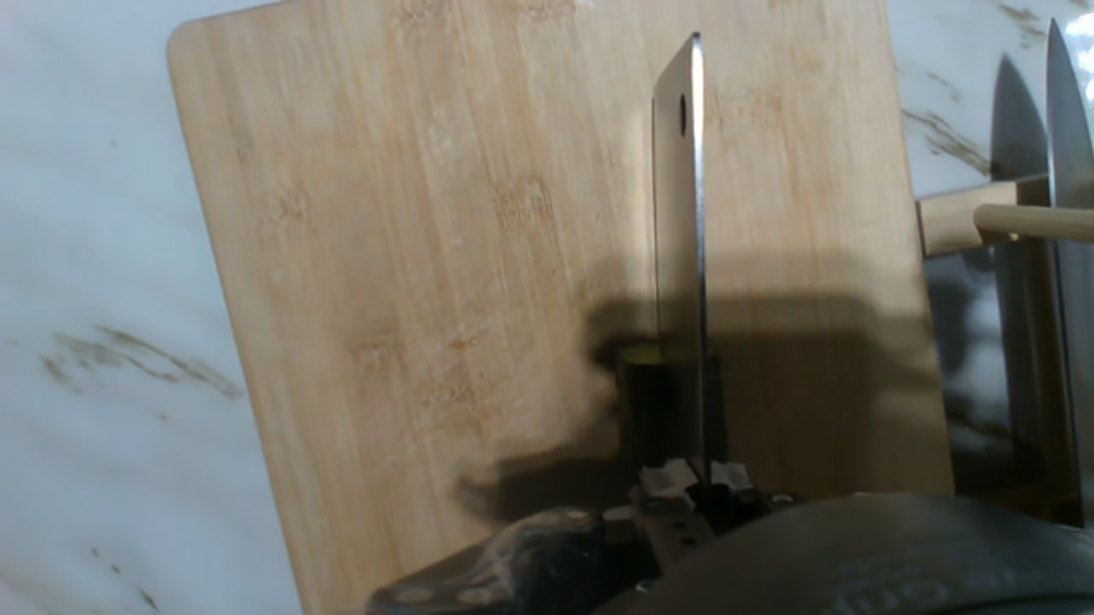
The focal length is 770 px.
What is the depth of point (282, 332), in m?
0.27
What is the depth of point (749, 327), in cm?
26.4
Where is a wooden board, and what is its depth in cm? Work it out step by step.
Location: (419, 128)
Edge pixels: (233, 324), (910, 188)
Span in the image = sqrt((910 - 233)^2 + (324 - 188)^2) = 691 px
Actual span ≈ 23.3 cm
Distance = focal length * actual span / span in the image = 770 * 23.3 / 691 = 26.0 cm
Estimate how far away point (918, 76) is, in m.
0.27
